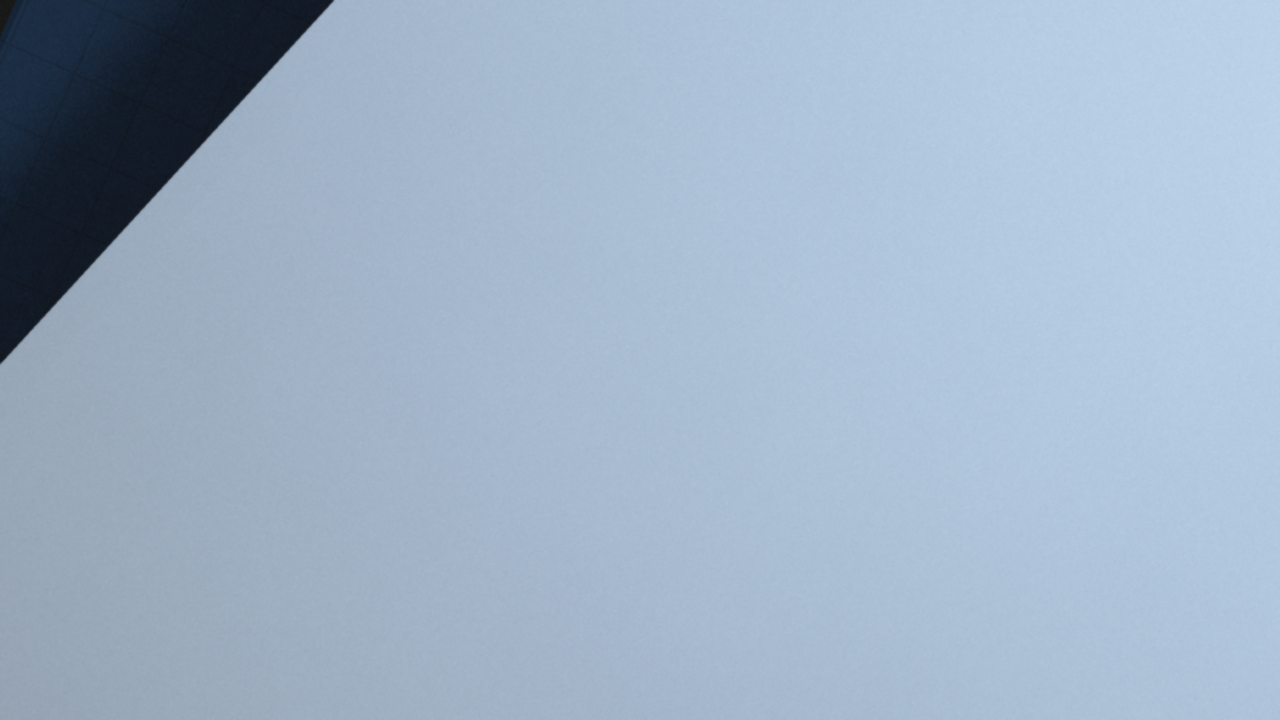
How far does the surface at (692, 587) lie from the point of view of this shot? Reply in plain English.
Looking through the camera, the surface at (692, 587) is about 32.4 cm away.
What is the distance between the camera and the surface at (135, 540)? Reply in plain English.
The surface at (135, 540) sits 32.4 cm from the camera.
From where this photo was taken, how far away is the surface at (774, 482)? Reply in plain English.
The image puts the surface at (774, 482) at a depth of 32.4 cm.
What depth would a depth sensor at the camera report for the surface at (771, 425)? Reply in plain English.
In camera coordinates, the surface at (771, 425) has a depth of 32.4 cm.
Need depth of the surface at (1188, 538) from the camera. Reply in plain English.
The camera's distance to the surface at (1188, 538) comes out to 32.4 cm.
